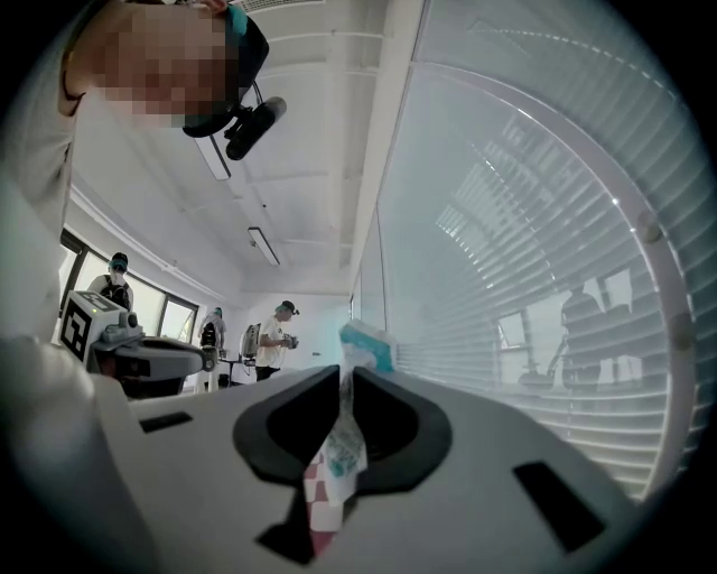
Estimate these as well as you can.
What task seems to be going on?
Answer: Gripping a crumpled wrapper or packet
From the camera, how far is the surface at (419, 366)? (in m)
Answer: 0.62 m
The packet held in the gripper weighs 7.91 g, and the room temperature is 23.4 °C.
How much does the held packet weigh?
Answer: The held packet weighs 7.91 g.
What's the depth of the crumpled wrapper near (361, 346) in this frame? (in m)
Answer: 0.11 m
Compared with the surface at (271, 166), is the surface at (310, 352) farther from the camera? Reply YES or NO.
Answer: YES
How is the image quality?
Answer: It is a hazy wide fisheye view with dark corners and a pixelated patch over a face.
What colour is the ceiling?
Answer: White
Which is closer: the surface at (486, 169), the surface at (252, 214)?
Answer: The surface at (486, 169)
